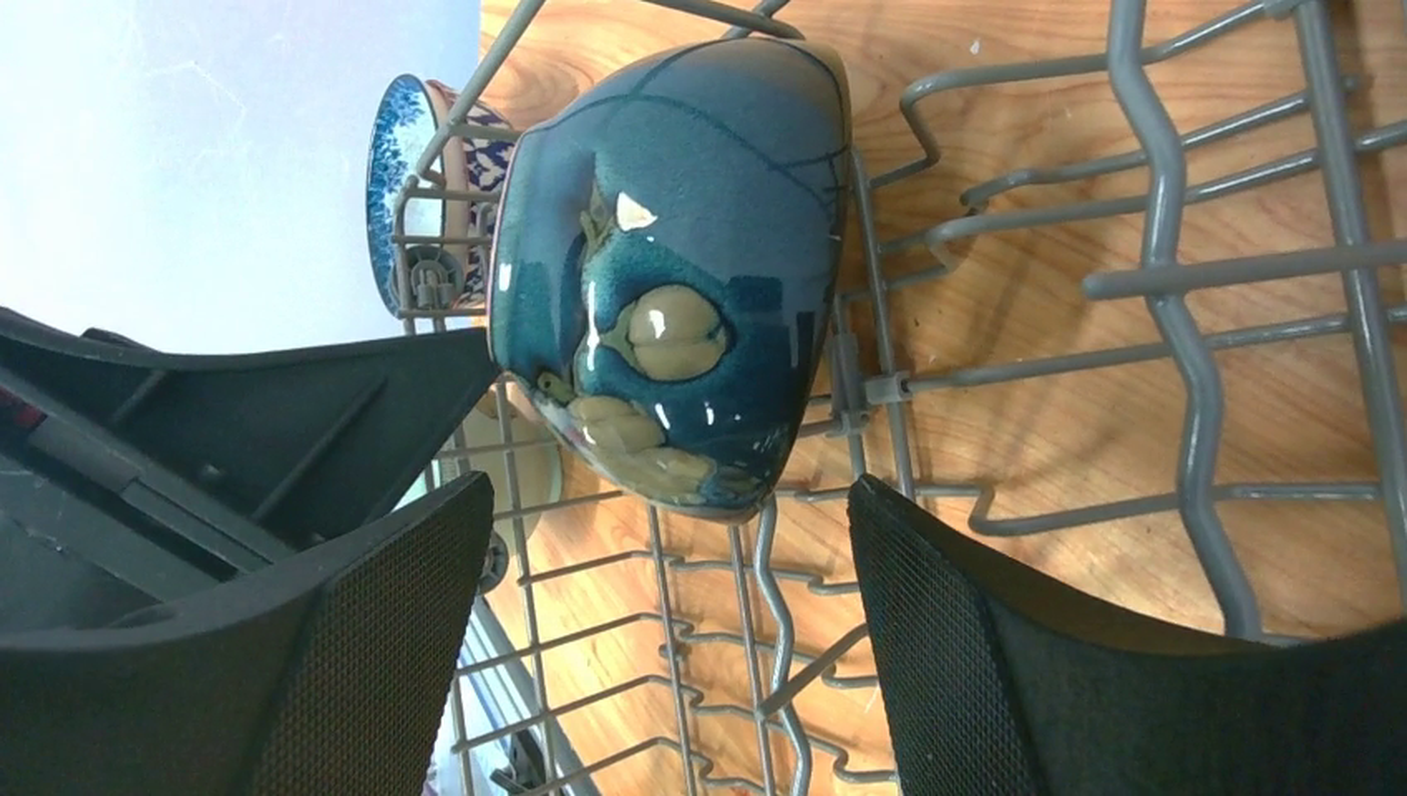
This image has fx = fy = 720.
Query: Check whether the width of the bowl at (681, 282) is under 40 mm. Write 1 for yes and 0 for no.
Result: 0
